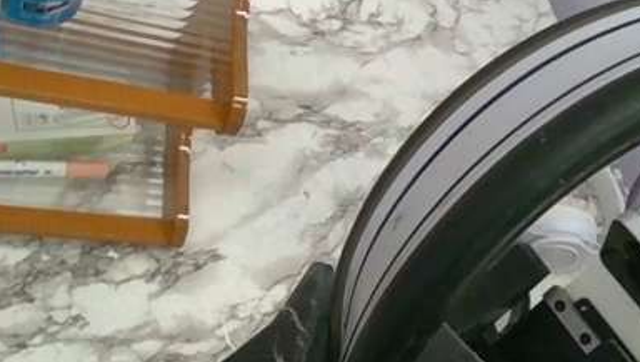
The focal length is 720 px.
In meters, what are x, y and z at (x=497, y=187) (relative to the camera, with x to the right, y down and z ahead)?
(0.020, 0.001, 0.081)

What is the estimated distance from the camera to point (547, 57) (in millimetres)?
98

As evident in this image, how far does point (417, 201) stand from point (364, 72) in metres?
0.690

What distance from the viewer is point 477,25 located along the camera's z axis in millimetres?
883

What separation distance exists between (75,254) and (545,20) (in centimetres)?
67.4

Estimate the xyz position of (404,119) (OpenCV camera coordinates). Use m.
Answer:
(0.093, -0.067, 0.778)

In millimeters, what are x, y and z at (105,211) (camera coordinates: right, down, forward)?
(-170, 24, 602)

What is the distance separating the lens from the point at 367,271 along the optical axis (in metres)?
0.100

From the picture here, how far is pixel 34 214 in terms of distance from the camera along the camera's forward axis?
559 mm

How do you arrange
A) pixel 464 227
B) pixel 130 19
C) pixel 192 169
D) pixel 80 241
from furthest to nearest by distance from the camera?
pixel 192 169, pixel 80 241, pixel 130 19, pixel 464 227

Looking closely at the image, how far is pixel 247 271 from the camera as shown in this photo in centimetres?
63.9

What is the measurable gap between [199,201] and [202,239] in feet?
0.113

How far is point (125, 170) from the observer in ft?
2.040

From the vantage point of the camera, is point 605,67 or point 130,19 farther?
point 130,19

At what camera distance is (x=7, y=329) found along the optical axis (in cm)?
54.5

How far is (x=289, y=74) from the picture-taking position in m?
0.732

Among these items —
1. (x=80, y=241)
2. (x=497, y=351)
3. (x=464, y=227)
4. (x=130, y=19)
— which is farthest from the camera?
(x=80, y=241)

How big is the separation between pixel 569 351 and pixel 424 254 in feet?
0.933

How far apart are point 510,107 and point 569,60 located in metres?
0.010

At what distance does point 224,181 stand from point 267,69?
13.1 cm

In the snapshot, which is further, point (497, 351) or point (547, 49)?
point (497, 351)

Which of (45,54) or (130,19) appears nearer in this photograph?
(45,54)

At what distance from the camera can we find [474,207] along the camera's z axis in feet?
0.268
